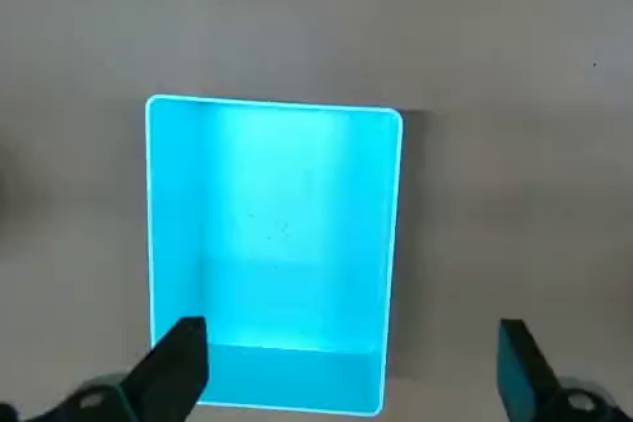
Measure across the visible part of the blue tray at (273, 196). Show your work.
Real size ~ 33.5 cm
Opposite edges: (257, 407), (275, 103)
Size in the image = sqrt((275 - 257)**2 + (407 - 103)**2) = 305 px
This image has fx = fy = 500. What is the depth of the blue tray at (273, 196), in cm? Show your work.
Depth = focal length * real size / size in the image = 500 * 33.5 / 305 = 54.9 cm
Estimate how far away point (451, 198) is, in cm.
57.3
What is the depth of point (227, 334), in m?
0.609
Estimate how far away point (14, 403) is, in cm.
63.1
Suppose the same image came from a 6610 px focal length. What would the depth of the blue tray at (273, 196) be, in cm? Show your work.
Depth = focal length * real size / size in the image = 6610 * 33.5 / 305 = 726.0 cm
